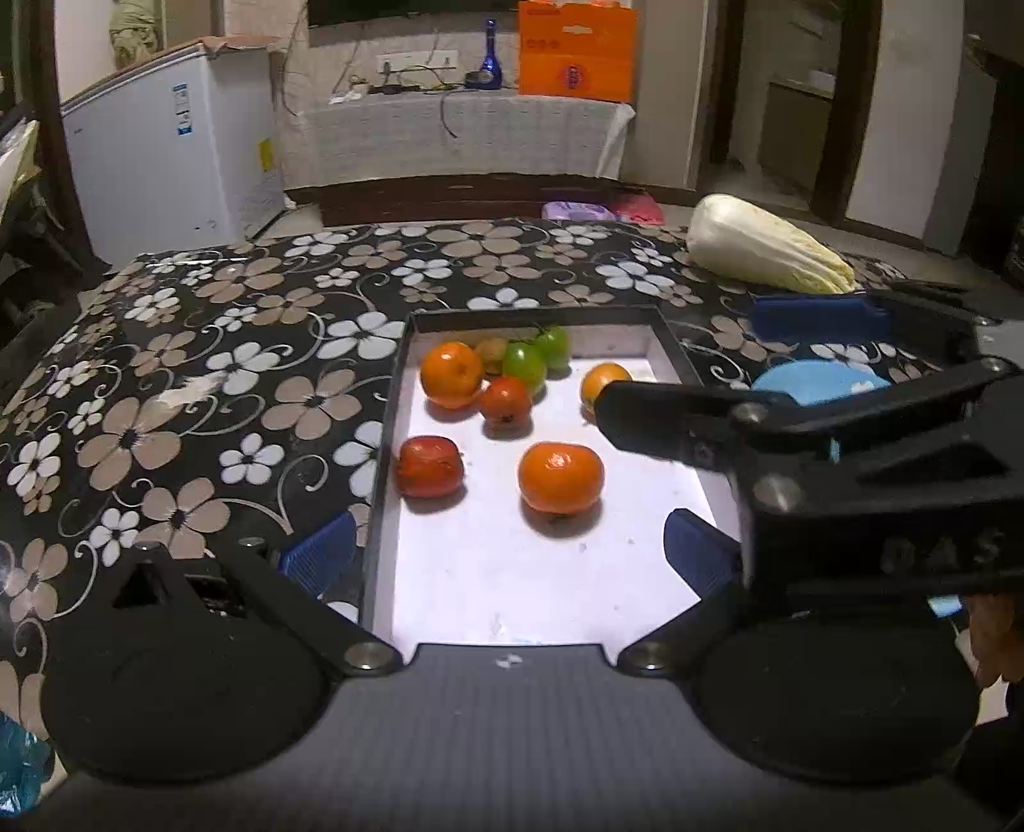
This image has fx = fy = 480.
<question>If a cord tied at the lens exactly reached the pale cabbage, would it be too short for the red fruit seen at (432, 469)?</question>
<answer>No.</answer>
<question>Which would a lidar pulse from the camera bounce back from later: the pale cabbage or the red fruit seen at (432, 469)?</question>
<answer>The pale cabbage.</answer>
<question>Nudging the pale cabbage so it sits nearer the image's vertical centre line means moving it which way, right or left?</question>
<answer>Left.</answer>
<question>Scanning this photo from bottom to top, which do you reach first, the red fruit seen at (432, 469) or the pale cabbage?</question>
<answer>The red fruit.</answer>
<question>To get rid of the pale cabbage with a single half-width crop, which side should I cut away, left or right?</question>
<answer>Right.</answer>
